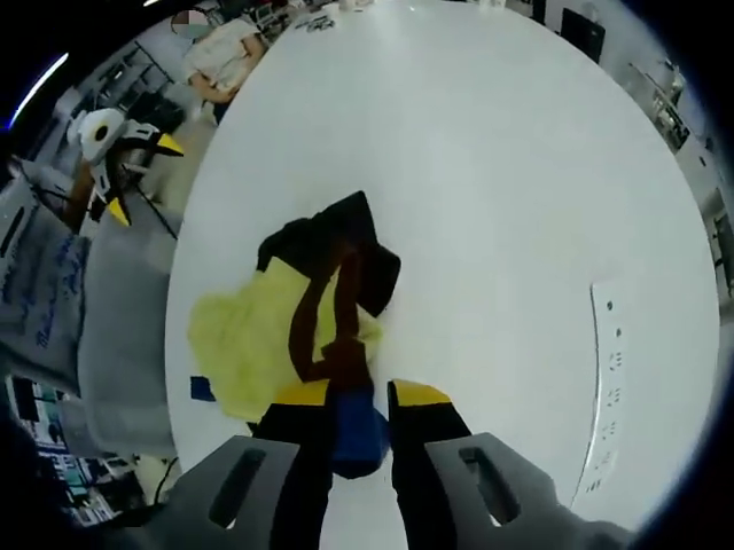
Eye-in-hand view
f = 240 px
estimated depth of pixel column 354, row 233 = 197 mm
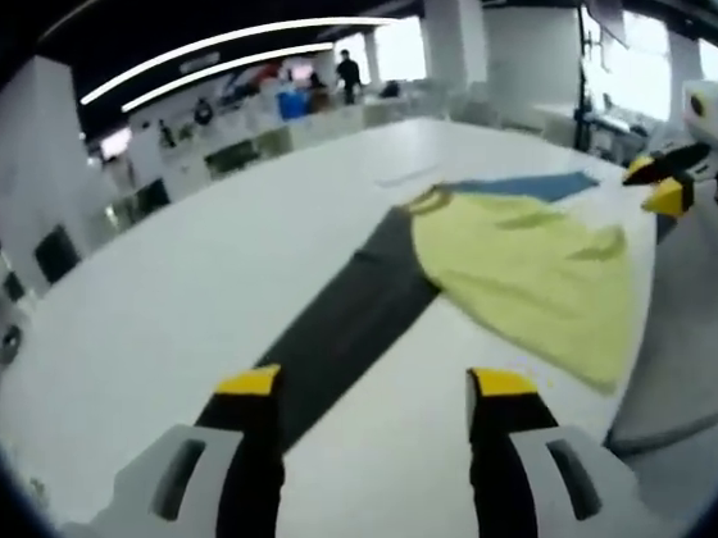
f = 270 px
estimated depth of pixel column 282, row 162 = 909 mm
